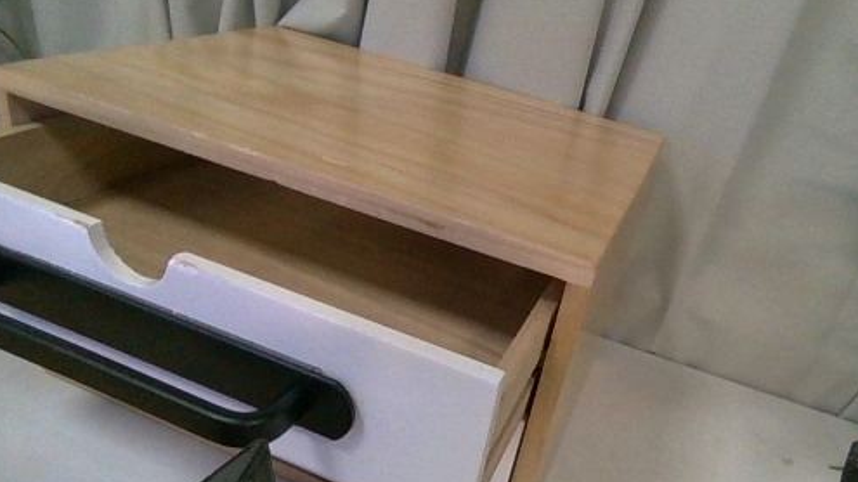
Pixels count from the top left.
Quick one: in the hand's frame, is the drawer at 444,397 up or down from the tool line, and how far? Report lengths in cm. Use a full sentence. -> The TCP, moving up or down in gripper coordinates to center on the drawer at 444,397, needs to go 8.3cm down.
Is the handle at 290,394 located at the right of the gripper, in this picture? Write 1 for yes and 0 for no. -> 0
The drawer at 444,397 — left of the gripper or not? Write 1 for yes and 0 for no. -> 1
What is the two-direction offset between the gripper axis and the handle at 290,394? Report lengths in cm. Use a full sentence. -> In the end effector's frame, pointing the fingers straight at the handle at 290,394 calls for a shift of 8.3cm left and 8.9cm down.
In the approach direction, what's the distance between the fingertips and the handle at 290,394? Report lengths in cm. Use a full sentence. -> Ignoring sideways offset, the handle at 290,394 is ahead of the fingertips along the tool axis by 13.0cm.
